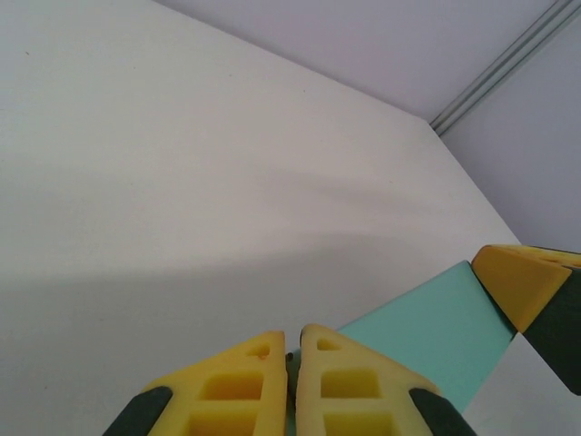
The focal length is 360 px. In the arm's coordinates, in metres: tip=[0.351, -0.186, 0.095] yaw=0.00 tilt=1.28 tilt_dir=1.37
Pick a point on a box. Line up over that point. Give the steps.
Box: pixel (436, 331)
Where the gripper would land: (173, 424)
Gap right in the picture ~ 0.066 m
Gap up in the picture ~ 0.023 m
Picture right, in the arm's axes = (cos(yaw), sin(yaw)) = (cos(0.00), sin(0.00)) = (1.000, 0.000)
Picture up, in the arm's axes = (-sin(yaw), cos(yaw)) = (0.000, 1.000)
Move = gap right * picture right + gap up * picture up = 0.066 * (1.000, 0.000) + 0.023 * (0.000, 1.000) = (0.066, 0.023) m
New position = tip + move = (0.351, -0.186) + (0.066, 0.023) = (0.417, -0.163) m
Length of the move = sqrt(0.066**2 + 0.023**2) = 0.070 m
Lined up already (within 0.02 m)? 0.070 >= 0.02, so no
